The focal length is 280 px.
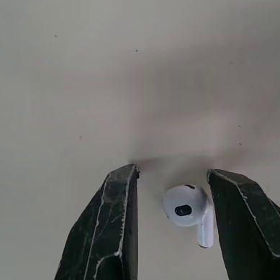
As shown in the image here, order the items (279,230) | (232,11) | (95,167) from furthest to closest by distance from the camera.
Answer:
(95,167) → (232,11) → (279,230)

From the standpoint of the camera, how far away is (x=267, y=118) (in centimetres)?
9.7

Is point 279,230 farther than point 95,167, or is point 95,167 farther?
point 95,167

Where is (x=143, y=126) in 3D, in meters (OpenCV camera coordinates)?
(0.001, -0.005, 0.103)

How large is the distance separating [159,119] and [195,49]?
27mm

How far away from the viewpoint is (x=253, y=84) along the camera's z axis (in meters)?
0.09

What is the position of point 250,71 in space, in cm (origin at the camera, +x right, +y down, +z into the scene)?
(3.6, -2.2, 9.0)

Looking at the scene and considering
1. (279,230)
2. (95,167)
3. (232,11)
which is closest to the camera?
(279,230)

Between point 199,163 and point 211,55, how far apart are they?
3.8 cm

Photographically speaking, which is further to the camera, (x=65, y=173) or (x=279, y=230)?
(x=65, y=173)

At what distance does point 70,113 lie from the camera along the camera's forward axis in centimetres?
10.2

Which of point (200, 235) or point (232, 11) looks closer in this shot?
point (232, 11)

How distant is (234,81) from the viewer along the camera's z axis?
0.303 feet

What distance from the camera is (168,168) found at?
0.10 m

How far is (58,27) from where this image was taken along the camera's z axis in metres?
0.09

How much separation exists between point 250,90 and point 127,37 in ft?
0.14

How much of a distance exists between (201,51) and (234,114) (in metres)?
0.03

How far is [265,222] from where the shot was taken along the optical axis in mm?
64

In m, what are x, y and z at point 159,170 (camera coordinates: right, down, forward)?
(0.007, 0.011, 0.103)

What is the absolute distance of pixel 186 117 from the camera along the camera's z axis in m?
0.10

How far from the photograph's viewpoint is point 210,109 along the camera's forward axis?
98 millimetres

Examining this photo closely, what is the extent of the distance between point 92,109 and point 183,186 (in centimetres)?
4.3

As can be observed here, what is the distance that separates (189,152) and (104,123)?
1.27 inches
